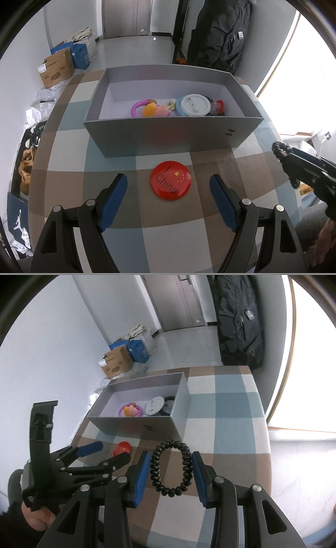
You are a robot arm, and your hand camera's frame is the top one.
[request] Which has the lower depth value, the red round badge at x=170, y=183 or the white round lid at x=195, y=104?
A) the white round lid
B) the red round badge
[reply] B) the red round badge
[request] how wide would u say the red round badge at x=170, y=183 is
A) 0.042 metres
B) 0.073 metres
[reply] A) 0.042 metres
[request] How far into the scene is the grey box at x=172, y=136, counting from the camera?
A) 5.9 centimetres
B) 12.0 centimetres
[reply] B) 12.0 centimetres
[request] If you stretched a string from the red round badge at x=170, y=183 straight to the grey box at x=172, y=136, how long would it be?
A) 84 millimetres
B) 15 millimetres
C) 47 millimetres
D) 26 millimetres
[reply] C) 47 millimetres
